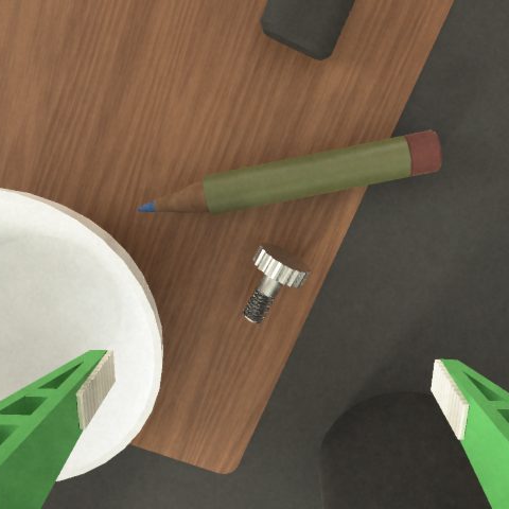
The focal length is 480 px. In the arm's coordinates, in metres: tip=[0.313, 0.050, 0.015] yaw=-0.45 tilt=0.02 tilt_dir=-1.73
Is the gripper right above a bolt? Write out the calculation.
Bolt: at (276, 275)
Spot straight below the gripper: (275, 288)
Offset right in the picture ≈ 0.000 m
Offset up in the picture ≈ 0.009 m
Picture right, in the arm's axes = (cos(yaw), sin(yaw)) = (cos(-0.45), sin(-0.45)) = (0.900, -0.435)
Picture up, in the arm's axes = (-sin(yaw), cos(yaw)) = (0.435, 0.900)
Move = offset right × picture right + offset up × picture up = 0.000 × (0.900, -0.435) + 0.009 × (0.435, 0.900) = (0.004, 0.008) m
New position = tip + move = (0.313, 0.050) + (0.004, 0.008) = (0.317, 0.058) m
Length of the move = √(0.004² + 0.008²) = 0.009 m
Lined up (within 0.02 m)? 0.009 < 0.02, so yes
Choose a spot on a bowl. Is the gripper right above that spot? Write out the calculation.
Bowl: at (41, 312)
Spot straight below the gripper: (275, 288)
Offset right in the picture ≈ -0.106 m
Offset up in the picture ≈ -0.019 m
Picture right, in the arm's axes = (cos(yaw), sin(yaw)) = (cos(-0.45), sin(-0.45)) = (0.900, -0.435)
Picture up, in the arm's axes = (-sin(yaw), cos(yaw)) = (0.435, 0.900)
Move = offset right × picture right + offset up × picture up = -0.106 × (0.900, -0.435) + (-0.019) × (0.435, 0.900) = (-0.104, 0.029) m
New position = tip + move = (0.313, 0.050) + (-0.104, 0.029) = (0.209, 0.079) m
Length of the move = √((-0.104)² + 0.029²) = 0.108 m
Lined up (within 0.02 m)? 0.108 ≥ 0.02, so no
